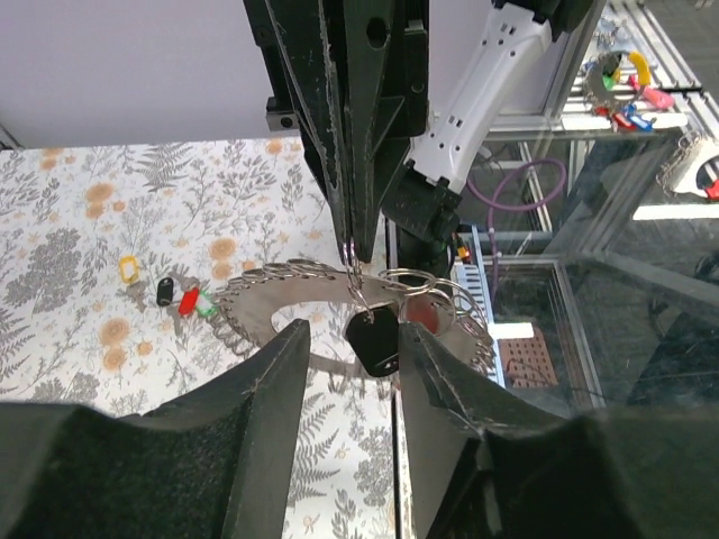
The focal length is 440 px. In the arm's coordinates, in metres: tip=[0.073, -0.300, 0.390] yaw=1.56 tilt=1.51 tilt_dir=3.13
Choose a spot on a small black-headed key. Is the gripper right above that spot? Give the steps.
Small black-headed key: at (373, 341)
Where the gripper would land: (369, 507)
Gap right in the picture ≈ 0.008 m
Gap up in the picture ≈ 0.005 m
Picture right, in the arm's axes = (cos(yaw), sin(yaw)) = (cos(1.56), sin(1.56)) = (0.011, 1.000)
Picture up, in the arm's axes = (-sin(yaw), cos(yaw)) = (-1.000, 0.011)
Move = gap right · picture right + gap up · picture up = 0.008 · (0.011, 1.000) + 0.005 · (-1.000, 0.011) = (-0.005, 0.008) m
Target = tip + move = (0.073, -0.300) + (-0.005, 0.008) = (0.068, -0.292) m
Length of the move = √((-0.005)² + 0.008²) = 0.009 m
Lined up (within 0.02 m)? 0.009 < 0.02, so yes
